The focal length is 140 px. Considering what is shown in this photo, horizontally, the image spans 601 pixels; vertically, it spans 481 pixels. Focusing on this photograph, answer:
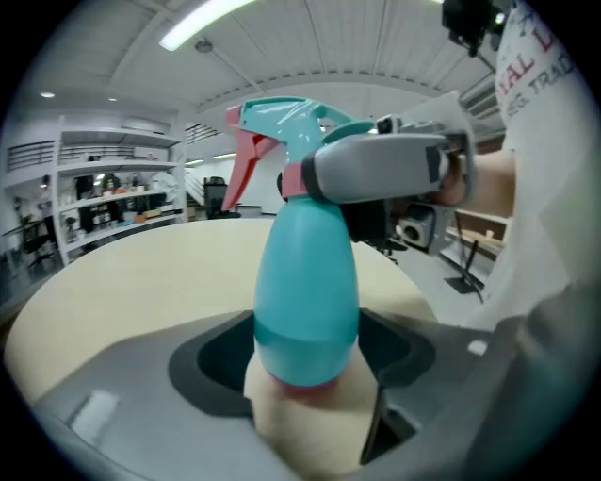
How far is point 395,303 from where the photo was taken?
0.188 m

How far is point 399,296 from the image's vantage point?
201mm

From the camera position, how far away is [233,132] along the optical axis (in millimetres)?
3313

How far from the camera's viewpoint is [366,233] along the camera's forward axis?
0.137m

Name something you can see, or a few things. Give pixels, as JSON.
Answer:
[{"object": "bottle", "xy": [309, 283]}]

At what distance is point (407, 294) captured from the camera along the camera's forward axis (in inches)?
7.95

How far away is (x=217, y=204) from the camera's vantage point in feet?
7.987

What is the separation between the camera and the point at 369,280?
250 mm

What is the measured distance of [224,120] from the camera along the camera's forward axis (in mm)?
2763
